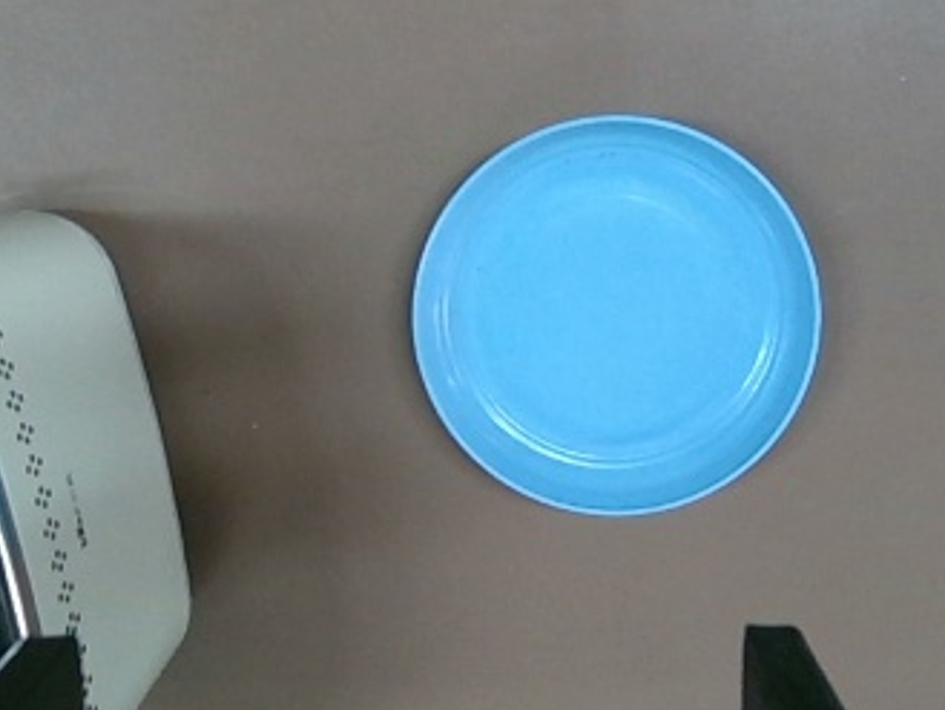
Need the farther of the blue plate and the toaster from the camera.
the blue plate
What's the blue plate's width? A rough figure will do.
~20 centimetres
